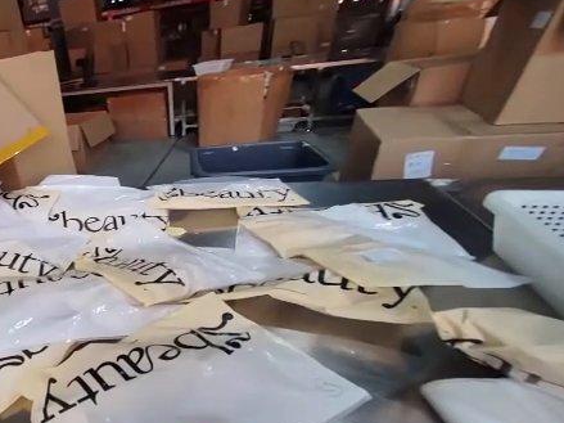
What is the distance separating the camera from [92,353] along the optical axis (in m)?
0.469

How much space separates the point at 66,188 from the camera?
3.035ft

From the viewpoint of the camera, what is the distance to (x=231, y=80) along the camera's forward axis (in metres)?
3.460

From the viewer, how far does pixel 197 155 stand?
5.837 feet

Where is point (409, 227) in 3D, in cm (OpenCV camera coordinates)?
(20.4, 4.7, 92.8)

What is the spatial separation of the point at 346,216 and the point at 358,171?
1.245 meters

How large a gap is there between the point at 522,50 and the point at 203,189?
147.2 centimetres

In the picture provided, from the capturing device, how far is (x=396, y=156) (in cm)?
200.8

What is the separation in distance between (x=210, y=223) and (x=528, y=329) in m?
0.635

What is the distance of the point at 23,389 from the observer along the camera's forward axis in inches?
15.55

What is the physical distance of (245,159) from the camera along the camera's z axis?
185.6 cm

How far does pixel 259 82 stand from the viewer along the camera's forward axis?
355.3 centimetres

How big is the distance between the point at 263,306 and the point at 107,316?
279 millimetres

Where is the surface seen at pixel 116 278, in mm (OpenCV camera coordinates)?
(-237, 134, 602)

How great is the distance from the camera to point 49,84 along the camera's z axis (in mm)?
938

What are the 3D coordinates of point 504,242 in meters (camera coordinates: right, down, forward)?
(0.316, 0.077, 0.885)
